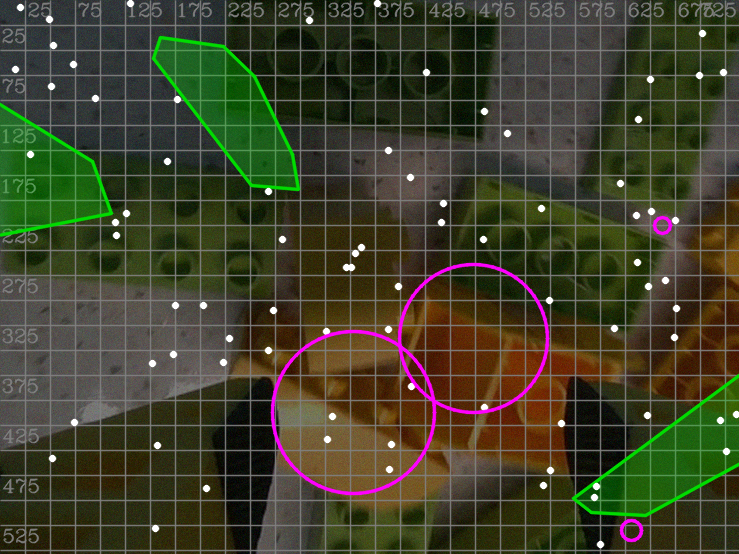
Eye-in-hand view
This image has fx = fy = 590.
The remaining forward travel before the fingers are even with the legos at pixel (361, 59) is 77 mm.
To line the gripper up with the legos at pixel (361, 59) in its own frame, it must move 37 mm up.
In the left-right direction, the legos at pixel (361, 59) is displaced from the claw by 16 mm to the left.
